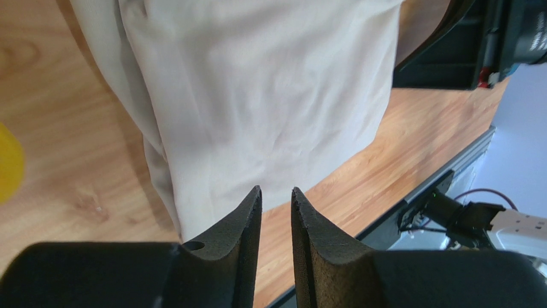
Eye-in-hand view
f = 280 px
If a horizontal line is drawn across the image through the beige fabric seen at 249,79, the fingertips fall below it.
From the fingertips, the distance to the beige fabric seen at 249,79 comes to 8.7 cm.
